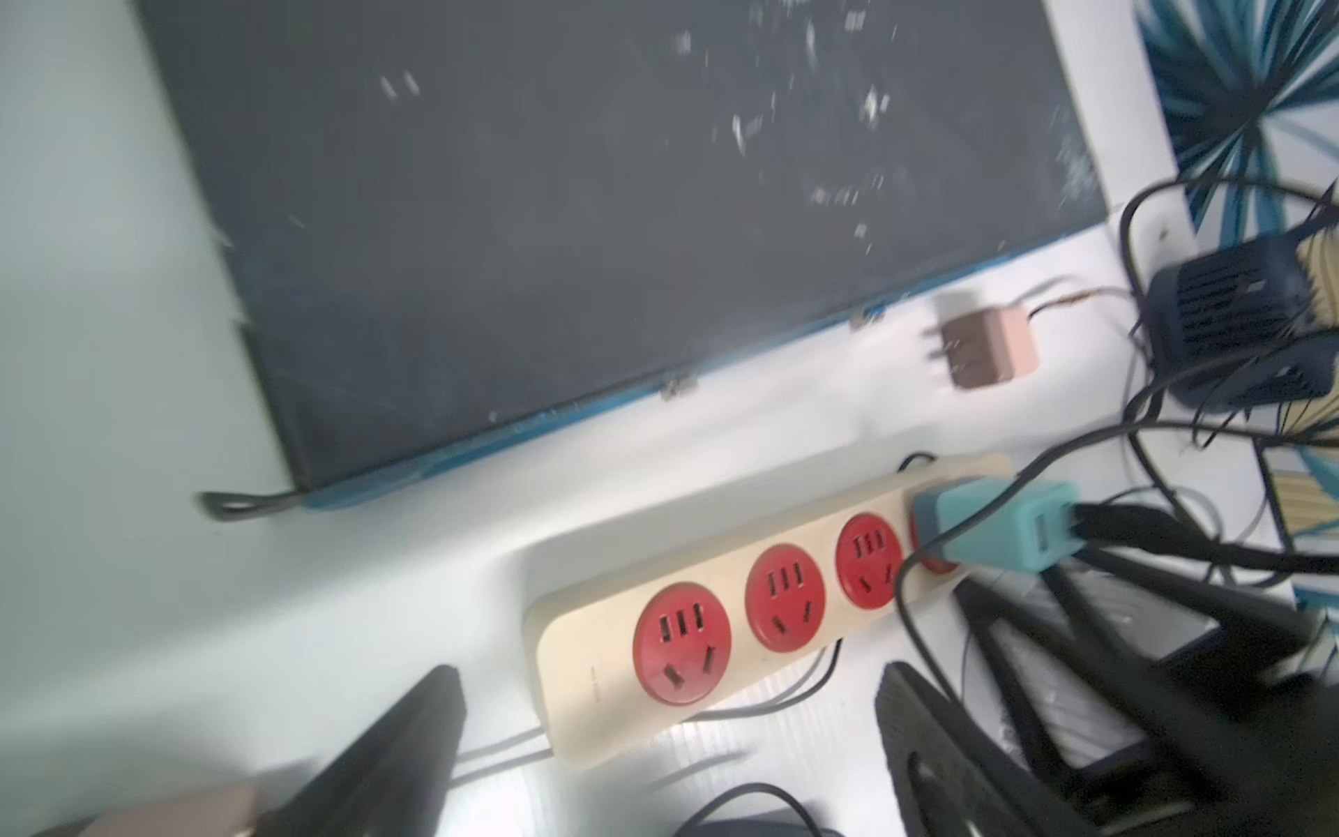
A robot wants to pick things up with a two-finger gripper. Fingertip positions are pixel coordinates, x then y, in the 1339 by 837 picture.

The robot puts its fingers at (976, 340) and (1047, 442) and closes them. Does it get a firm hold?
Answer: No

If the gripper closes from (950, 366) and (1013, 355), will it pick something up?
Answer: Yes

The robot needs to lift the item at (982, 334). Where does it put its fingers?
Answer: [[941, 291], [1017, 396]]

